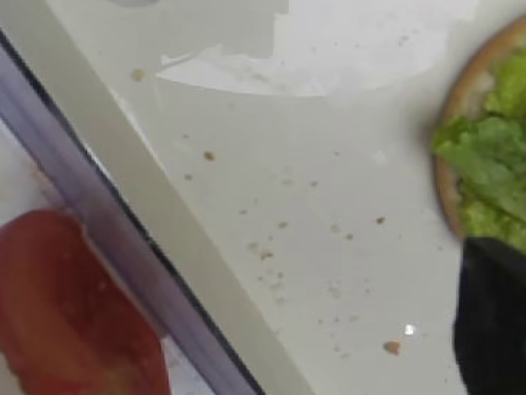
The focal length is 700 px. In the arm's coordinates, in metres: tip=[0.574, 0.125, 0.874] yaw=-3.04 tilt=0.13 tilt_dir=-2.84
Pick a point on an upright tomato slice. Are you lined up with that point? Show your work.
Upright tomato slice: pixel (80, 349)
Going straight down, the gripper lands at: (178, 122)
Error right in the image ≈ -0.028 m
Error up in the image ≈ -0.042 m
Image right, in the arm's axes = (cos(yaw), sin(yaw)) = (cos(-3.04), sin(-3.04)) = (-0.995, -0.101)
Image up, in the arm's axes = (-sin(yaw), cos(yaw)) = (0.101, -0.995)
Move = error right × image right + error up × image up = -0.028 × (-0.995, -0.101) + (-0.042) × (0.101, -0.995) = (0.024, 0.045) m
New position = tip + move = (0.574, 0.125) + (0.024, 0.045) = (0.598, 0.170) m
Length of the move = √(0.024² + 0.045²) = 0.051 m
Lined up (within 0.02 m)? 0.051 ≥ 0.02, so no
